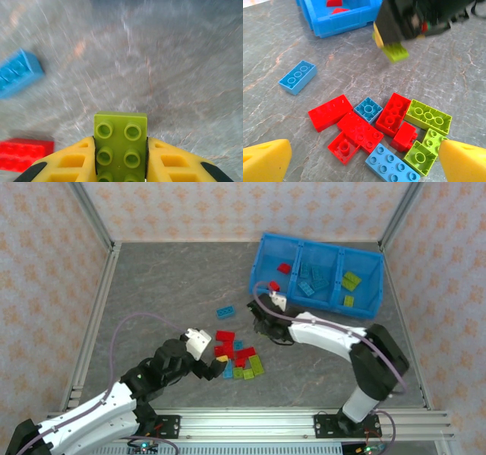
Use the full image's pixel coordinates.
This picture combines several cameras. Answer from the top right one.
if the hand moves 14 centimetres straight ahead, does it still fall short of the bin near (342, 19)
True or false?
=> True
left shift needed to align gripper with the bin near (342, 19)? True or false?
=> True
